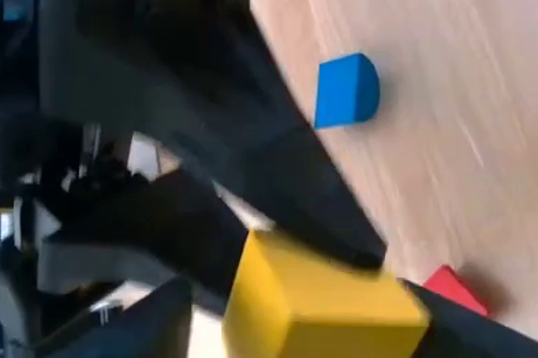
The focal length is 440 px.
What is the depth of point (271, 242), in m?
0.09
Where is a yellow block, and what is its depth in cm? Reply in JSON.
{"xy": [327, 323], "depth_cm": 7.6}
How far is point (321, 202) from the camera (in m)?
0.09
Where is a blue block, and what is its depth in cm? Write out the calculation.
Position in the image: (347, 97)
Opposite edges: (347, 56), (347, 123)
Apparent size = 123 - 56 = 67 px
Real size ≈ 3.9 cm
Distance from the camera = focal length × real size / apparent size = 440 × 3.9 / 67 = 25.6 cm
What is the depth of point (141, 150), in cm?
44.7
